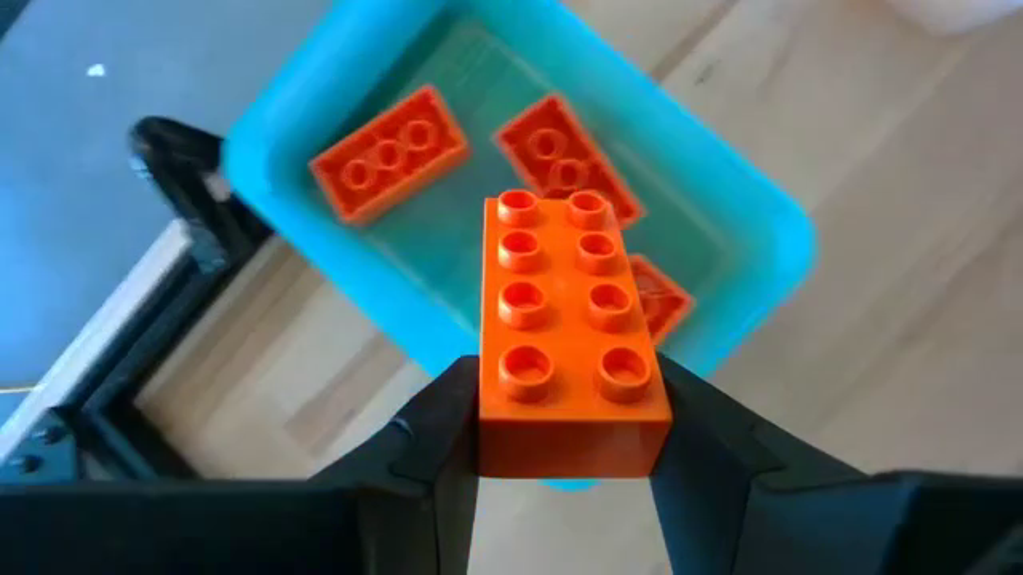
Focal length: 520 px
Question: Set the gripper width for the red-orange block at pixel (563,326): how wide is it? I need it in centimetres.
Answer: The red-orange block at pixel (563,326): about 3 centimetres.

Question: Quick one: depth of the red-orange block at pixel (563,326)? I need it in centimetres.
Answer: Approximately 10 centimetres.

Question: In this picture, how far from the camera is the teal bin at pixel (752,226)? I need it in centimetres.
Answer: 20 centimetres or so.

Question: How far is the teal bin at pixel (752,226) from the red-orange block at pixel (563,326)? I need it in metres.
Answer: Close to 0.14 metres.

